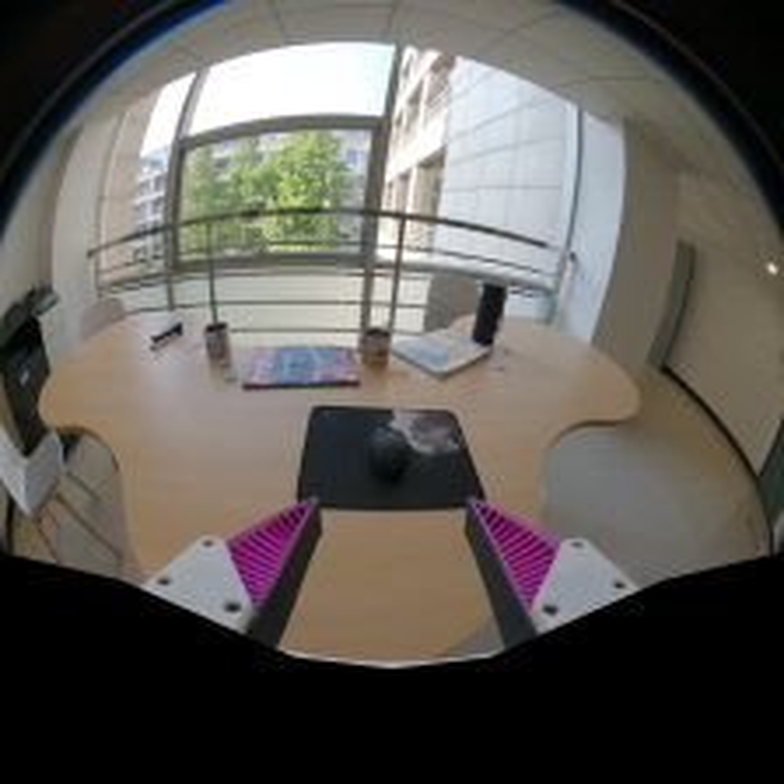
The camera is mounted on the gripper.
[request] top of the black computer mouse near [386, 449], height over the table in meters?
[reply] Its top is 0.042m up.
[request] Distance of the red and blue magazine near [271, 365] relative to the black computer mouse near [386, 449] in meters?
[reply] Looks like 0.414m.
